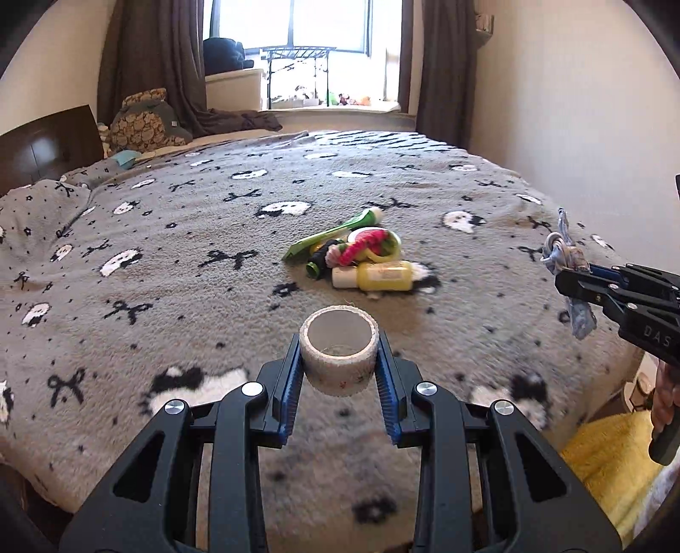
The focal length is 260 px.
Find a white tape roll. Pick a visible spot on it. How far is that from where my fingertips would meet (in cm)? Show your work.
Where the fingertips would meet: at (340, 342), depth ≈ 13.1 cm
White tape roll: at (338, 337), depth ≈ 11.7 cm
Ahead = object depth − fingertip depth = 11.7 − 13.1 = -1.4 cm
Right of the fingertips ≈ -0.1 cm
Down from the fingertips ≈ -0.6 cm
Total distance = √(ahead² + right² + down²) = √((-1.4)² + (-0.1)² + (-0.6)²) = 1.5 cm
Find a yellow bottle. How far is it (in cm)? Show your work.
Location: (395, 275)
Edges: (332, 276), (412, 275)
Apparent size = √((412 − 332)² + (276 − 275)²) = 80 px
Physical size ≈ 8.1 cm
Depth = focal length × physical size ÷ apparent size = 260 × 8.1 ÷ 80 = 26.3 cm
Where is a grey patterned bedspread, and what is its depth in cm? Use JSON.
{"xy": [147, 285], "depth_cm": 27.6}
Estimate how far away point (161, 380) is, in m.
0.173
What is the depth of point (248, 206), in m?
0.449
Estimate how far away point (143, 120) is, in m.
0.984
